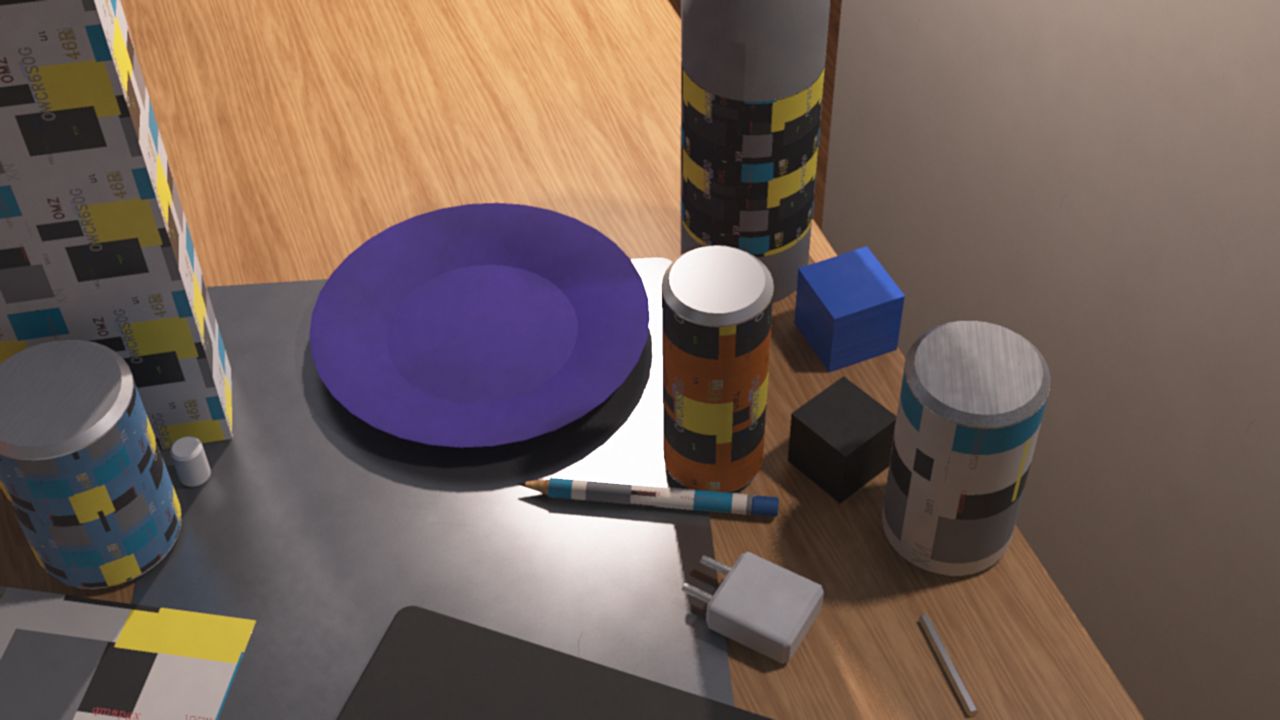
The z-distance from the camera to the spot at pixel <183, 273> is 79.1cm.
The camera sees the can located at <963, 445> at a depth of 72.9cm.
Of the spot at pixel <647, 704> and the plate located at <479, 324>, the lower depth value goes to the spot at pixel <647, 704>.
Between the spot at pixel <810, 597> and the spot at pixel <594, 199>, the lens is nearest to the spot at pixel <810, 597>.
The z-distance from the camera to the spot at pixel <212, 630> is 79.0cm.
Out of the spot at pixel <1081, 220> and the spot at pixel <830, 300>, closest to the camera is the spot at pixel <830, 300>.
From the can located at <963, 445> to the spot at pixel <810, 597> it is 10.9cm.
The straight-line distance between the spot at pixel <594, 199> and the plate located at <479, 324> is 12.9cm.
